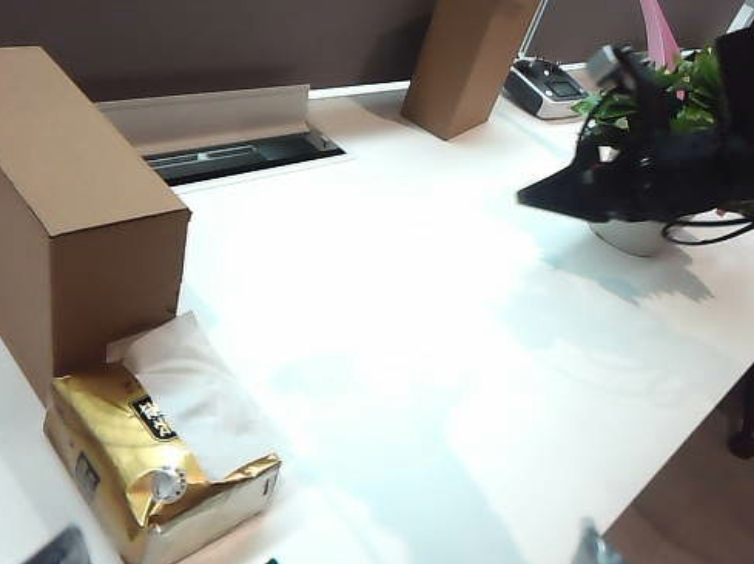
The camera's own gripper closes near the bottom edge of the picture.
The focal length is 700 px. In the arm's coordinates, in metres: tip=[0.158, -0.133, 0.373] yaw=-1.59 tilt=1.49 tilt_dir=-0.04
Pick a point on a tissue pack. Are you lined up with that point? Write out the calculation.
Tissue pack: pixel (153, 498)
Where the gripper would land, going straight down: below the image
Offset right in the image ≈ -0.073 m
Offset up in the image ≈ 0.220 m
Image right, in the arm's axes = (cos(yaw), sin(yaw)) = (cos(-1.59), sin(-1.59)) = (-0.019, -1.000)
Image up, in the arm's axes = (-sin(yaw), cos(yaw)) = (1.000, -0.019)
Move = offset right × image right + offset up × image up = -0.073 × (-0.019, -1.000) + 0.220 × (1.000, -0.019) = (0.221, 0.069) m
Target = tip + move = (0.158, -0.133) + (0.221, 0.069) = (0.379, -0.064) m
Length of the move = √(0.221² + 0.069²) = 0.232 m
Lined up (within 0.02 m)? 0.232 ≥ 0.02, so no
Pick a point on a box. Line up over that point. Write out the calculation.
Box: pixel (63, 233)
Where the gripper would land, going straight down: below the image
Offset right in the image ≈ -0.154 m
Offset up in the image ≈ 0.297 m
Image right, in the arm's axes = (cos(yaw), sin(yaw)) = (cos(-1.59), sin(-1.59)) = (-0.019, -1.000)
Image up, in the arm's axes = (-sin(yaw), cos(yaw)) = (1.000, -0.019)
Move = offset right × image right + offset up × image up = -0.154 × (-0.019, -1.000) + 0.297 × (1.000, -0.019) = (0.300, 0.148) m
Target = tip + move = (0.158, -0.133) + (0.300, 0.148) = (0.458, 0.015) m
Length of the move = √(0.300² + 0.148²) = 0.335 m
Lined up to begin with (within 0.02 m)? 0.335 ≥ 0.02, so no
